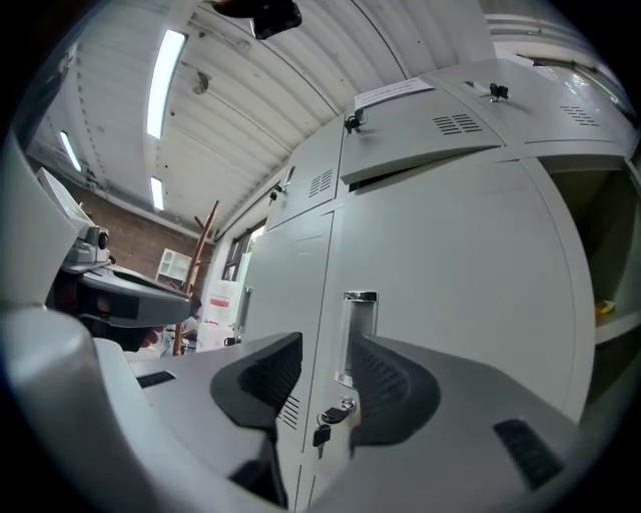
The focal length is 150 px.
Give the depth of the point at (331,366) relative to the camera. Report lengths in millimeters.
Answer: 171 millimetres
I'd like the distance from the camera to the point at (451,285). Report lengths in millimeters.
Answer: 118 millimetres
Is the handle at pixel (360,313) less than 400 millimetres away from where the picture was taken? Write 1 for yes and 0 for no.
Answer: 1
What's the range from the camera to the point at (353,295)? Report lengths in millimeters.
Answer: 183 millimetres
quick q: the point at (340,301) under 500 millimetres from the cam? Write 1 for yes and 0 for no.
Answer: 1
depth check: the point at (382,290) vs the point at (335,129), which is farther
Answer: the point at (335,129)
